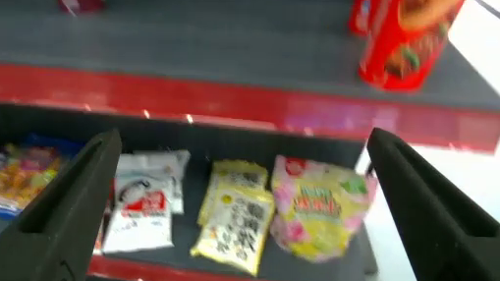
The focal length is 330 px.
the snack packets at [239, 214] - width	120 millimeters
